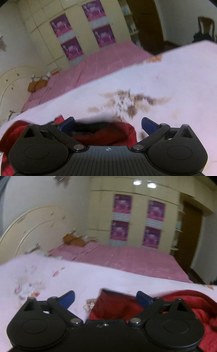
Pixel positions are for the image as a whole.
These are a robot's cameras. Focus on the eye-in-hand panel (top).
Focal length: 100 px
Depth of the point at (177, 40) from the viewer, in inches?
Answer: 74.8 in
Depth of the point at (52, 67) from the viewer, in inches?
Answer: 81.4 in
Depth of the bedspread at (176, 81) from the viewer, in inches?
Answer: 9.4 in
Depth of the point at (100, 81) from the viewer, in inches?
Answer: 15.1 in
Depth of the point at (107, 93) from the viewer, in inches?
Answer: 12.1 in
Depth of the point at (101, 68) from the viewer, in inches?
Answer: 42.6 in
